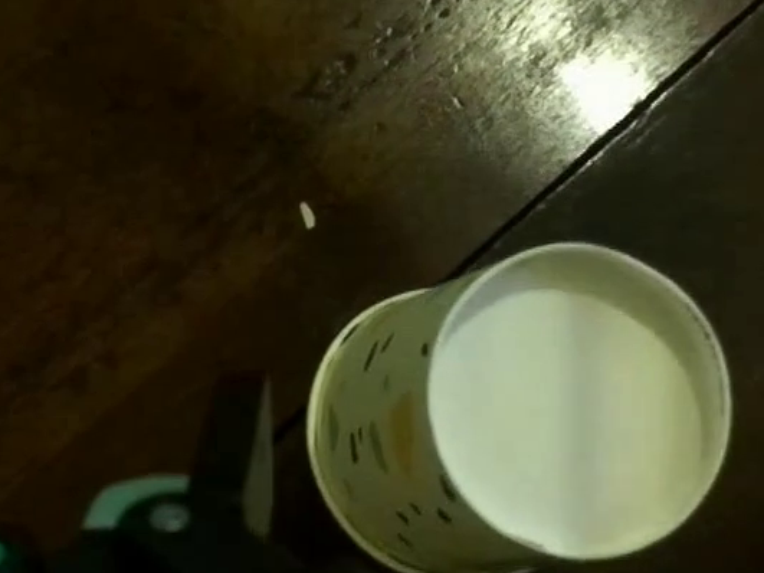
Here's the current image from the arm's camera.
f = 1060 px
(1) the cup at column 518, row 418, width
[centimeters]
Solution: approximately 5.5 cm
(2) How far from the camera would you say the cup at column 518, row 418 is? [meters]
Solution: approximately 0.198 m
